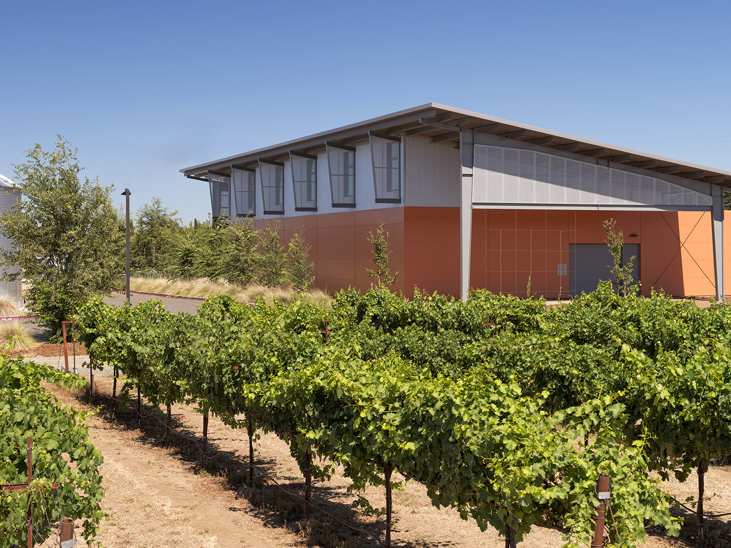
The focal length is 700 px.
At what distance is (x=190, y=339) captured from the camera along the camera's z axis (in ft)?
32.0

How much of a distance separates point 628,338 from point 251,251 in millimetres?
25662

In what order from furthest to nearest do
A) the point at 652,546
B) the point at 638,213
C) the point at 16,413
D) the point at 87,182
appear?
the point at 638,213 > the point at 87,182 > the point at 652,546 > the point at 16,413

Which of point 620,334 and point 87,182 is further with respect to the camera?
point 87,182

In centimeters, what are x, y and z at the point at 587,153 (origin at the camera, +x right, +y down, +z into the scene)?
(881, -478, 2817)

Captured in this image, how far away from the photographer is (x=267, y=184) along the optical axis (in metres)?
37.6

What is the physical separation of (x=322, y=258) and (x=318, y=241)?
877 mm

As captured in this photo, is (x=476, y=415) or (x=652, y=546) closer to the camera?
(x=476, y=415)

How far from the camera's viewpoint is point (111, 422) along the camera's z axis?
1215 cm

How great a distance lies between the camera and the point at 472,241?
1227 inches

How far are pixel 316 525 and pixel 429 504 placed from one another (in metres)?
1.60

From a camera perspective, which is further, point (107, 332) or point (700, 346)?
point (107, 332)

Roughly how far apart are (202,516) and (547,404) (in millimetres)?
4812

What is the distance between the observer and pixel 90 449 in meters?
5.25

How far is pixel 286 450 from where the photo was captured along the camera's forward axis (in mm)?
10656

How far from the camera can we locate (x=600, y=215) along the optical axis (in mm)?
33775

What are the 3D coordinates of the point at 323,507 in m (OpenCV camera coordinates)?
(-0.50, 2.72, 8.12)

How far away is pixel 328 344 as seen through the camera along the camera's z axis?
8207 mm

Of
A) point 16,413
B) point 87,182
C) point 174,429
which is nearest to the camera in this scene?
point 16,413

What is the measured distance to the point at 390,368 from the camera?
6.88 metres

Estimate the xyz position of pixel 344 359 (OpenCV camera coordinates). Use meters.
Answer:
(-0.22, 0.87, 7.13)

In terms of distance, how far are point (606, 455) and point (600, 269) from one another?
3043cm

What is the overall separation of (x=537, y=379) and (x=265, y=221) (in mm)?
29900
